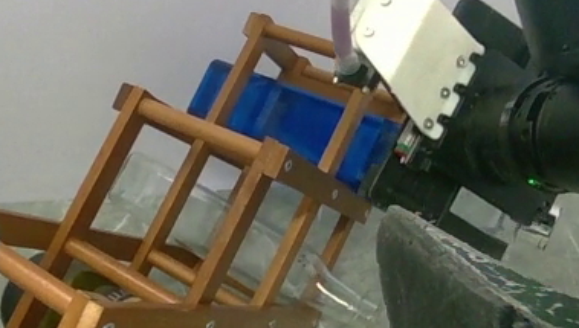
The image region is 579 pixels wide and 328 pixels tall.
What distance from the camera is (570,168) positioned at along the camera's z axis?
313mm

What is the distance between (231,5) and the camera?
24.65 inches

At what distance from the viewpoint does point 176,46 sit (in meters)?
0.637

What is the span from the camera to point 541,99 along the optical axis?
1.078 ft

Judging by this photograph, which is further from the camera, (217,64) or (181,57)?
(181,57)

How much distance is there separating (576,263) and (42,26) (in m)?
0.570

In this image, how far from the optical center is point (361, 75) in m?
0.365

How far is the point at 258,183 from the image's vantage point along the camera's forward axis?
388mm

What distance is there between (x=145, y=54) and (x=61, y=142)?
13.3cm

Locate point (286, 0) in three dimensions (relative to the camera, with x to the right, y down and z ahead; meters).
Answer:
(-0.005, -0.158, 0.636)

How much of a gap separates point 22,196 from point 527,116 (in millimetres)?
542

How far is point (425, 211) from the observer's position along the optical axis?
38.7 centimetres

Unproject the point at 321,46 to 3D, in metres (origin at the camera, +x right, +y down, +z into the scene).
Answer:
(0.024, -0.093, 0.526)

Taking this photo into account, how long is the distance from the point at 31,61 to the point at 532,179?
0.470m

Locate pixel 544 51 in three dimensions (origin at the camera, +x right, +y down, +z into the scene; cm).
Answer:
(10.9, -4.9, 29.9)

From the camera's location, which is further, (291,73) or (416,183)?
(291,73)

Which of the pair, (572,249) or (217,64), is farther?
(572,249)

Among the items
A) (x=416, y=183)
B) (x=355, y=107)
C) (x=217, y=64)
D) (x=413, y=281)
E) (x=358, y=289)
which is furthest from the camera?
(x=358, y=289)

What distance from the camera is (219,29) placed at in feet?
2.088

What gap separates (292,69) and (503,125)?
0.942ft

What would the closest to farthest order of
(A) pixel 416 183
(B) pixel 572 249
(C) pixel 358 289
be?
(A) pixel 416 183
(C) pixel 358 289
(B) pixel 572 249

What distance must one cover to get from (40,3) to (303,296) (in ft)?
1.160

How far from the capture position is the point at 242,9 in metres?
0.631
